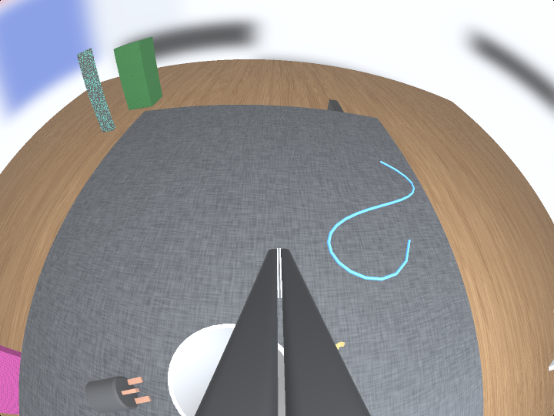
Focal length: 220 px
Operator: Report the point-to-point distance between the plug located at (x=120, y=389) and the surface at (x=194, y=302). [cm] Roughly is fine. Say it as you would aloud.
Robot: thirteen centimetres
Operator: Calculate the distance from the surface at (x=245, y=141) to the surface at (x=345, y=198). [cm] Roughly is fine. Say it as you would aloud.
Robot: twenty-two centimetres
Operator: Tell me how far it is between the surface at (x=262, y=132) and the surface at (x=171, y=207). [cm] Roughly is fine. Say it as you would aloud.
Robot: twenty-five centimetres
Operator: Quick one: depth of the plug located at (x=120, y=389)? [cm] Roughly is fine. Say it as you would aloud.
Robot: eleven centimetres
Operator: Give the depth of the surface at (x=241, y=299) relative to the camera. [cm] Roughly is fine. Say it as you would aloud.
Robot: twenty-two centimetres
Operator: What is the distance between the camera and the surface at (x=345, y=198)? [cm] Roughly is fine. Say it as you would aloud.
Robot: thirty-three centimetres
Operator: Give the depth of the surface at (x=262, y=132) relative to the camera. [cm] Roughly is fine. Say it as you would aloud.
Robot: forty-four centimetres
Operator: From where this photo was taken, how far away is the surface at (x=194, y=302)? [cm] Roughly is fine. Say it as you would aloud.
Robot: twenty-one centimetres
